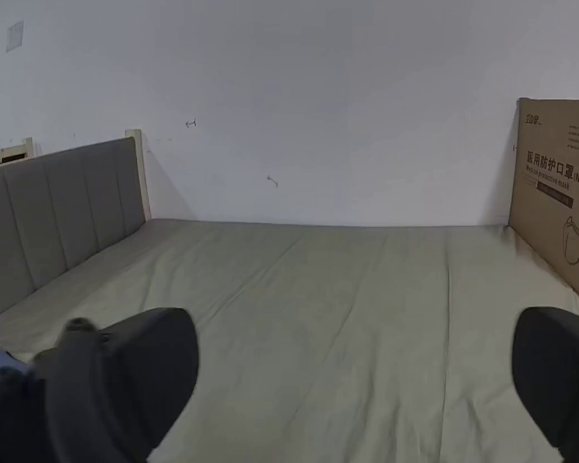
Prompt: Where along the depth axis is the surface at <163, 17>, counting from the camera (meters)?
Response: 1.030 m

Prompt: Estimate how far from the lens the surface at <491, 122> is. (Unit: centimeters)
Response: 91.9 cm

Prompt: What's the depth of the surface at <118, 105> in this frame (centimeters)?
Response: 121.5 cm

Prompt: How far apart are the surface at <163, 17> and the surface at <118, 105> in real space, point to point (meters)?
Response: 0.426 m

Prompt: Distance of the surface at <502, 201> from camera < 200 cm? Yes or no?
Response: yes

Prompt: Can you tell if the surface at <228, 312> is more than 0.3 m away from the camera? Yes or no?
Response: yes

